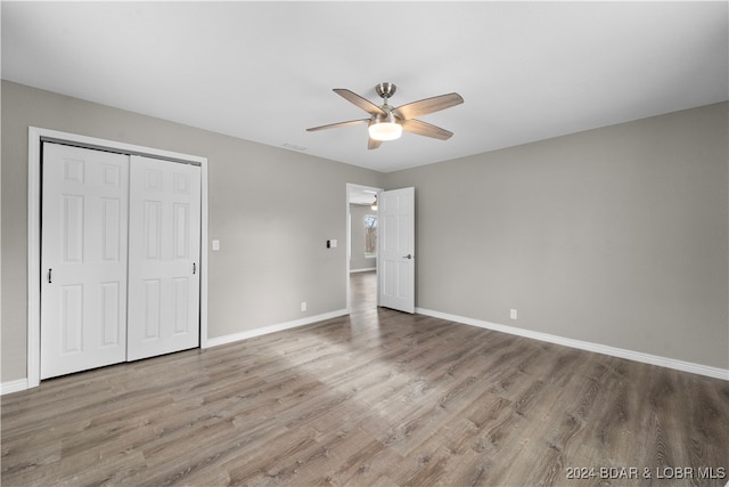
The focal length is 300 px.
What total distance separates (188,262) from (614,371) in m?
4.65

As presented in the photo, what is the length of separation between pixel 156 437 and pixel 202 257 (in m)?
2.00

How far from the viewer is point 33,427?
2.08 meters

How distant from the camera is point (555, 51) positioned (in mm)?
2084

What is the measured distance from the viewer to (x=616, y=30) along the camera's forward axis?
6.11ft

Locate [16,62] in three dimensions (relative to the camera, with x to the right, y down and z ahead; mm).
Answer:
(-2575, -1340, 2227)

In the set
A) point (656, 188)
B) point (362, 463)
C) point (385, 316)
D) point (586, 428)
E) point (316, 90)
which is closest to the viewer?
point (362, 463)

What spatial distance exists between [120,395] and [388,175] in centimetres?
484

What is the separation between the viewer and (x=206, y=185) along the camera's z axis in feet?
11.7

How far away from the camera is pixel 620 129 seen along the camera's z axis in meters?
3.33

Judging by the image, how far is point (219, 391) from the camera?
257cm

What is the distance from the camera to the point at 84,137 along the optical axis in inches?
111

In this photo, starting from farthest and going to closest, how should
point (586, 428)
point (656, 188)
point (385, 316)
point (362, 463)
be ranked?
point (385, 316)
point (656, 188)
point (586, 428)
point (362, 463)

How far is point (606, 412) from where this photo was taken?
7.49 ft

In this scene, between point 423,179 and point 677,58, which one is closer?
point 677,58

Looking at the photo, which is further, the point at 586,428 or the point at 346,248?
the point at 346,248

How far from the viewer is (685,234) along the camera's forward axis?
9.80ft

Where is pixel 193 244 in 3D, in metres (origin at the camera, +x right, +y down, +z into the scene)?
(-1.99, 0.01, 3.49)

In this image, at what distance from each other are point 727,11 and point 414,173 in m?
3.82

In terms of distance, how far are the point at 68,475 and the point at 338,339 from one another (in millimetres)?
2571

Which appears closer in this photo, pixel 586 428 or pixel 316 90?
pixel 586 428

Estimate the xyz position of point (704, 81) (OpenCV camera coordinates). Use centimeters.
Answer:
(277, -132, 245)

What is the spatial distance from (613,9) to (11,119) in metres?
4.43
